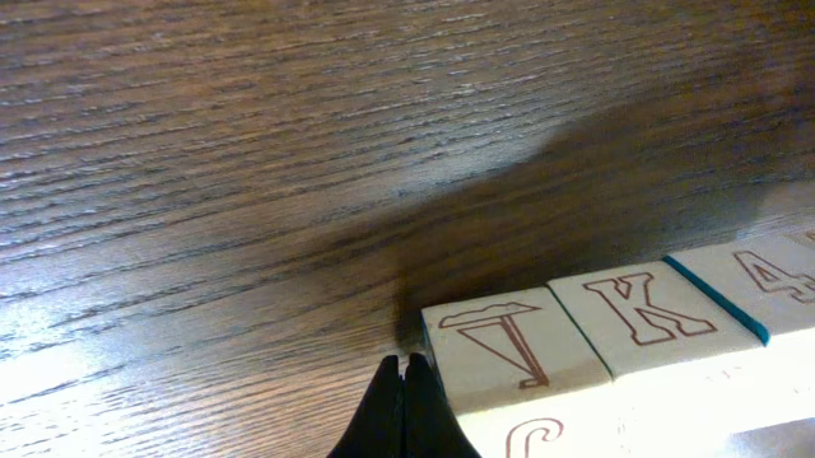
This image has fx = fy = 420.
- Tell me the horizontal and vertical moves to align the end effector with the block at pixel (669,341). A rough figure will do. Write numbers in words.
- Right five centimetres, up two centimetres
